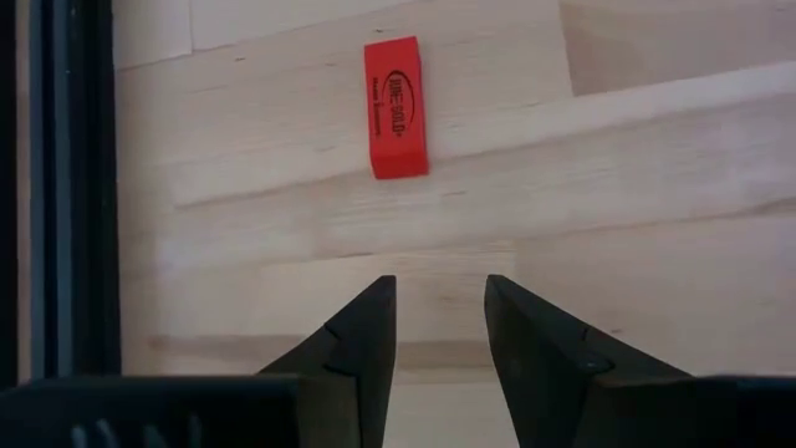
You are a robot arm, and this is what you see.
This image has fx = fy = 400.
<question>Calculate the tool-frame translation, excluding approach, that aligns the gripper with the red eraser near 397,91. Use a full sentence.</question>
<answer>In the gripper frame, pointing the fingers straight at the red eraser near 397,91 calls for a shift of 1.2 centimeters left and 5.2 centimeters up.</answer>
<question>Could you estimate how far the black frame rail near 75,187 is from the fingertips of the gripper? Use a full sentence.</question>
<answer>The black frame rail near 75,187 is located 15.2 centimeters from the end effector's fingertips.</answer>
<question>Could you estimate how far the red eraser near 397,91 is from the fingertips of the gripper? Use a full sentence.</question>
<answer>The red eraser near 397,91 is located 7.4 centimeters from the end effector's fingertips.</answer>
